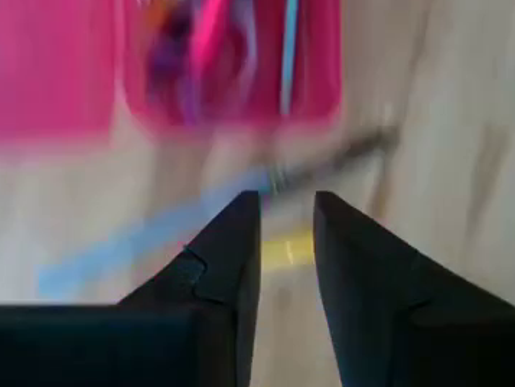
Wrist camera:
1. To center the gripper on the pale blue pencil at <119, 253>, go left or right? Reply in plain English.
From what I can see, left.
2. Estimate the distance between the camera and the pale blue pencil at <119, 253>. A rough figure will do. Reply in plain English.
The depth is 12 in.
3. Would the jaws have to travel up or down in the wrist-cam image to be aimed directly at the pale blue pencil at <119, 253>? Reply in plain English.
Down, toward the pale blue pencil at <119, 253>.
